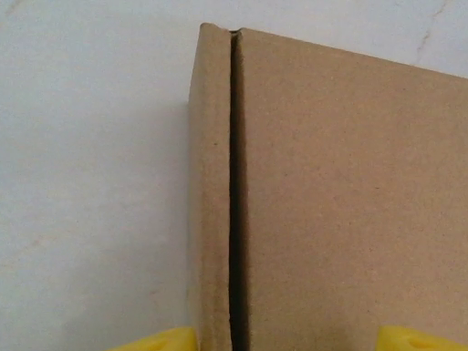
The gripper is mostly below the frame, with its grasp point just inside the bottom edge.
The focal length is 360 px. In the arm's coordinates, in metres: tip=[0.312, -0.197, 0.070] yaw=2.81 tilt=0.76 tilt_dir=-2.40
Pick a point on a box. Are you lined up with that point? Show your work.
Box: pixel (371, 193)
Spot straight below the gripper: (283, 343)
Gap right in the image ≈ 0.031 m
Gap up in the image ≈ 0.043 m
Image right, in the arm's axes = (cos(yaw), sin(yaw)) = (cos(2.81), sin(2.81)) = (-0.946, 0.326)
Image up, in the arm's axes = (-sin(yaw), cos(yaw)) = (-0.326, -0.946)
Move = gap right · image right + gap up · image up = 0.031 · (-0.946, 0.326) + 0.043 · (-0.326, -0.946) = (-0.043, -0.031) m
Target = tip + move = (0.312, -0.197) + (-0.043, -0.031) = (0.269, -0.228) m
Length of the move = √((-0.043)² + (-0.031)²) = 0.053 m
Lined up (within 0.02 m)? 0.053 ≥ 0.02, so no
